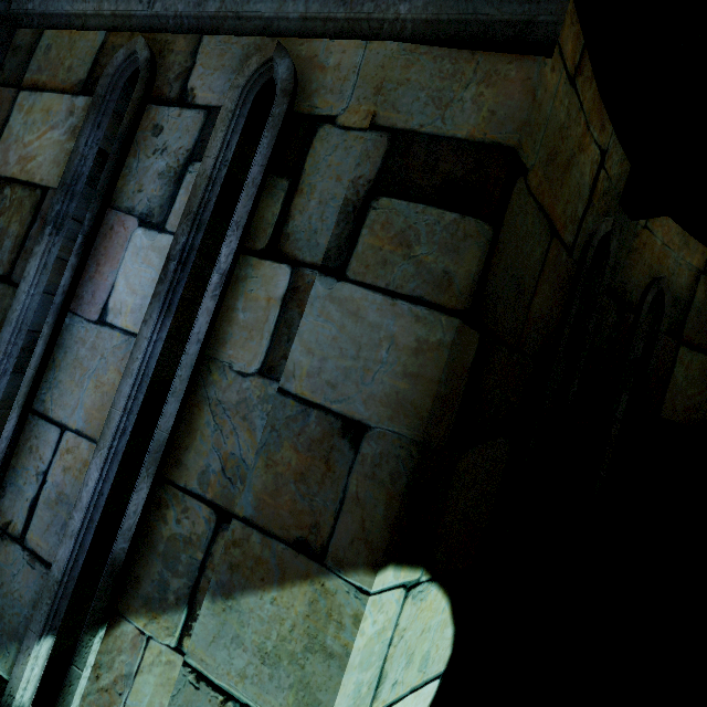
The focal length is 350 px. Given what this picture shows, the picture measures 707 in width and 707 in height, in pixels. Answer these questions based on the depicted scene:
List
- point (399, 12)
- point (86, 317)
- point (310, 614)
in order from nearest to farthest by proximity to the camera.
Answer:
1. point (310, 614)
2. point (399, 12)
3. point (86, 317)

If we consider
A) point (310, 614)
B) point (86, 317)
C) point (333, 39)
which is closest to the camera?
point (310, 614)

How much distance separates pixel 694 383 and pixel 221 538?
3711 millimetres

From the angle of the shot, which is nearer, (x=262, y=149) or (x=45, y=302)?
(x=262, y=149)

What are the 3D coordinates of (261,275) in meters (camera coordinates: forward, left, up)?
(1.71, 0.45, 0.38)

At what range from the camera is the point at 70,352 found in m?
1.96

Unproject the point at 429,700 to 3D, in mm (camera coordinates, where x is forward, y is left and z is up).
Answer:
(1928, -413, -1895)

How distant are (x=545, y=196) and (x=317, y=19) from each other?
1.46 m

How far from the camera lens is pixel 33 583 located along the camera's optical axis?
5.93ft

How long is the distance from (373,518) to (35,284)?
91.4 inches

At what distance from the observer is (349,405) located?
1.51 m

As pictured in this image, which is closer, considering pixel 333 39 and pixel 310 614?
pixel 310 614

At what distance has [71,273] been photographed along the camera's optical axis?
1.98 metres

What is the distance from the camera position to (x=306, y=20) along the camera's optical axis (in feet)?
5.96

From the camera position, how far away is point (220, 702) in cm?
148

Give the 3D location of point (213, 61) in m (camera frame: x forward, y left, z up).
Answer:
(1.98, 0.78, 1.64)

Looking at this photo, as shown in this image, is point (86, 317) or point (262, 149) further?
point (86, 317)

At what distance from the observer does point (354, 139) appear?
1.68 metres

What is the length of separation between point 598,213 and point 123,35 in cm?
317

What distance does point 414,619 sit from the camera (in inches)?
66.0

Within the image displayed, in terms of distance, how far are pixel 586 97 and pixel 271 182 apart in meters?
1.71

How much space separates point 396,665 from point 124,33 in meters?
3.86

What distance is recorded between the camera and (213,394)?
5.52ft
